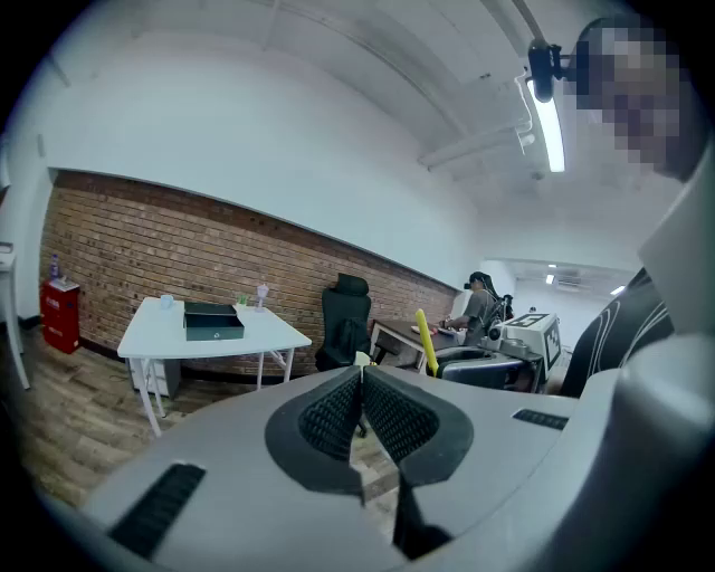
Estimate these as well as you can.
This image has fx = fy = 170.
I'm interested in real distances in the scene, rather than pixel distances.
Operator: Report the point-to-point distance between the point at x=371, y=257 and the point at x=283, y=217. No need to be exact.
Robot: 0.9 m
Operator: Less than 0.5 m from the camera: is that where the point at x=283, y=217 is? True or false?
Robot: false
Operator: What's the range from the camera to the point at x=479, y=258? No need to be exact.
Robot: 2.7 m
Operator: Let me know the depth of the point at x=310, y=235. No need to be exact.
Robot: 1.4 m
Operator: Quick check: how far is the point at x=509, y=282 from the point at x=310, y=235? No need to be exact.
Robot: 4.1 m
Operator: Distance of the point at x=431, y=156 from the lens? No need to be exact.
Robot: 1.6 m
